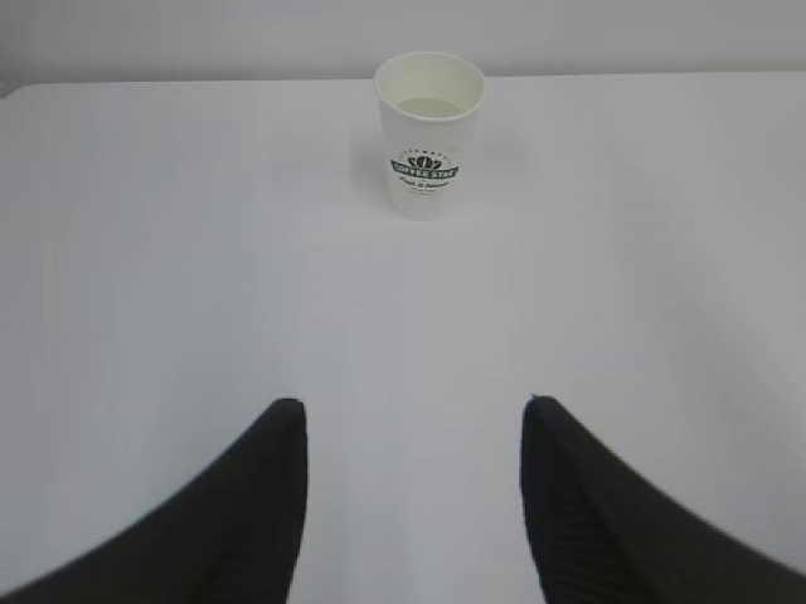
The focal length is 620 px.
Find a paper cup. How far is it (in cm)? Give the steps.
Location: (430, 91)
Edges: (425, 52), (447, 210)
Apparent size = √((447 - 425)² + (210 - 52)²) = 160 px
Real size ≈ 12.8 cm
Distance = focal length · real size / apparent size = 620 · 12.8 / 160 = 49.6 cm
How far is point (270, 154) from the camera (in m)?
0.59
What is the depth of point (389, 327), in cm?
46.0
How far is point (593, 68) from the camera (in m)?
0.72
